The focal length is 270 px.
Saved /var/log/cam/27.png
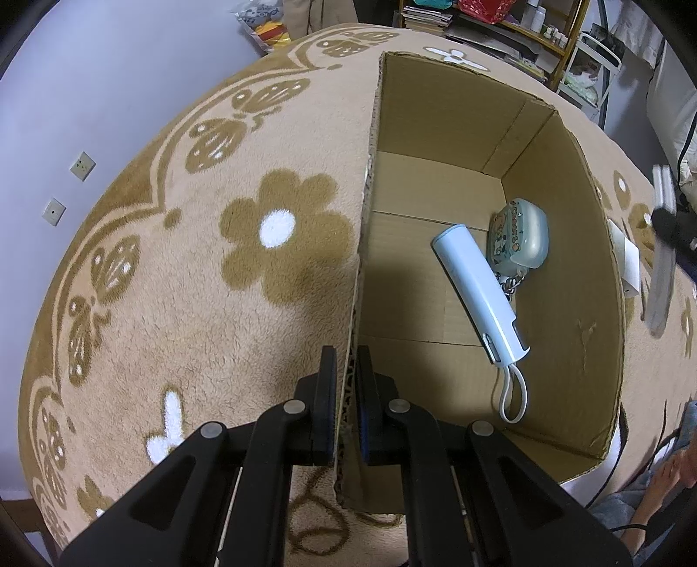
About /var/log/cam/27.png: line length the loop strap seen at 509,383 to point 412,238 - 14 centimetres.
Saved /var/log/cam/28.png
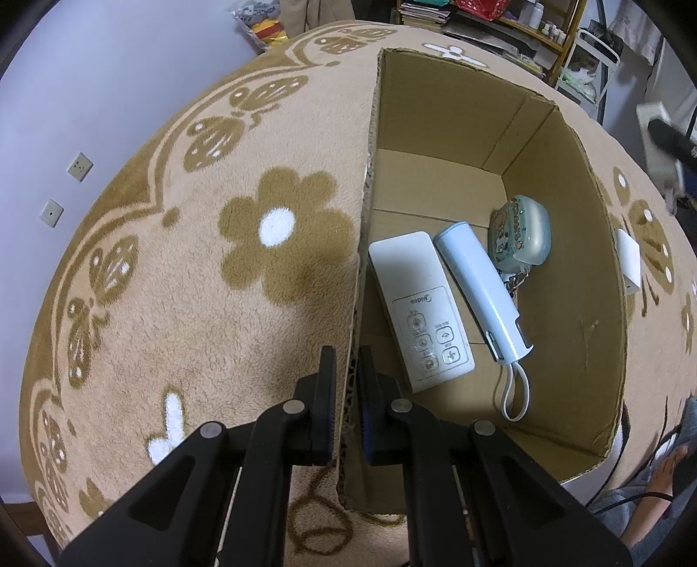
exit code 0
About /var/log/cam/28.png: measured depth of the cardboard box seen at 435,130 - 19 centimetres.
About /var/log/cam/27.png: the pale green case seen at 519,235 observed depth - 16 centimetres.
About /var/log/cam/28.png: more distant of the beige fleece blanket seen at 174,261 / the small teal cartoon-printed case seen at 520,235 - The beige fleece blanket.
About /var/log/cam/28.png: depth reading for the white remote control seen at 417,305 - 17 centimetres.
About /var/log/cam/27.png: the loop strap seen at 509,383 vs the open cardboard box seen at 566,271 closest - The open cardboard box.
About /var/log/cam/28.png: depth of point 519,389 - 17 centimetres.
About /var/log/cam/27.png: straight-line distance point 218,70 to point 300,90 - 24 centimetres.
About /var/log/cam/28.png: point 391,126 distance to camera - 19 centimetres.
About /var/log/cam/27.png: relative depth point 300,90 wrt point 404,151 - 5 centimetres.
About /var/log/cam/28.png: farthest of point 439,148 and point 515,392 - Point 439,148.
